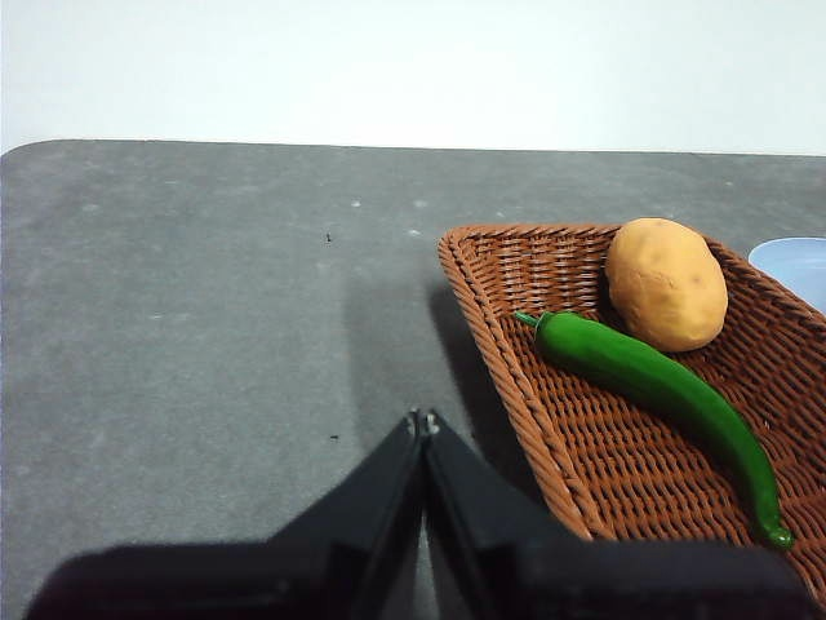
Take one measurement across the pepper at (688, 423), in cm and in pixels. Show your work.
True size ~ 14.1 cm
Opposite edges: (555, 312), (777, 497)
Size in the image = sqrt((777 - 555)**2 + (497 - 312)**2) = 289 px
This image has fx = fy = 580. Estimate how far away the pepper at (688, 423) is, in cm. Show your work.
Depth = focal length * true size / size in the image = 580 * 14.1 / 289 = 28.3 cm
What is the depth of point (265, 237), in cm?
49.9
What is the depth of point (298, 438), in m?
0.300
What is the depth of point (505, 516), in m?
0.084
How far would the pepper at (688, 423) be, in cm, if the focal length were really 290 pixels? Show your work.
Depth = focal length * true size / size in the image = 290 * 14.1 / 289 = 14.1 cm
